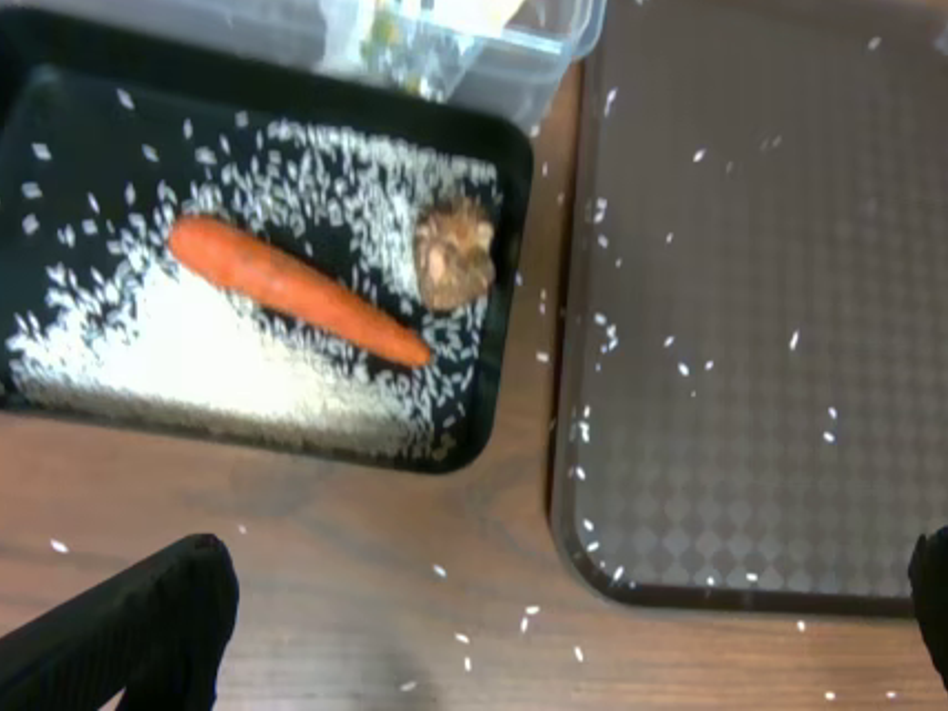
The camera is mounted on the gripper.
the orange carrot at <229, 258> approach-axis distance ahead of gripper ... 242 mm
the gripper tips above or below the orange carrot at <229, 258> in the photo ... Below
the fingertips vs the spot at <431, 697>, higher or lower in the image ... Higher
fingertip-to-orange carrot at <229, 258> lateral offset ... Left 163 mm
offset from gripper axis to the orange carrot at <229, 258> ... Left 163 mm / down 53 mm
